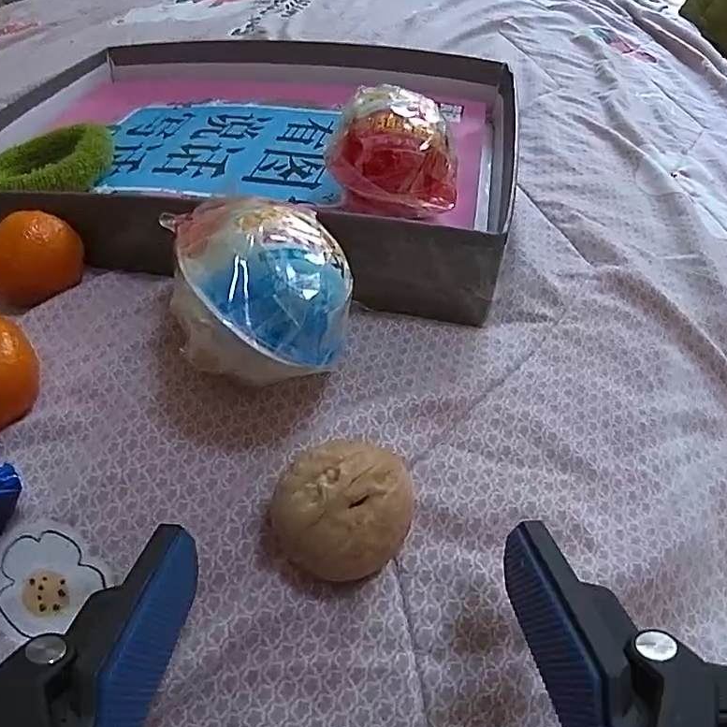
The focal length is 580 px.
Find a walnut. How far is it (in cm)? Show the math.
Position in the image: (344, 510)
Opposite edges: (315, 580), (368, 440)
Size in pixels = sqrt((368 - 315)**2 + (580 - 440)**2) = 150 px
True size ~ 3.5 cm
Distance from the camera = focal length * true size / size in pixels = 580 * 3.5 / 150 = 13.5 cm
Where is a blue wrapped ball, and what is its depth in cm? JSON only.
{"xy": [266, 289], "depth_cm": 13.9}
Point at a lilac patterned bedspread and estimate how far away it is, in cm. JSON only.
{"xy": [641, 384], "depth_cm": 17.9}
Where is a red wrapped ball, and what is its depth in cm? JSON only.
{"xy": [393, 155], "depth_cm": 20.0}
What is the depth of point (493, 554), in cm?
13.8
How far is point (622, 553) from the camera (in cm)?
13.5
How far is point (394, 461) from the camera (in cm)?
13.4
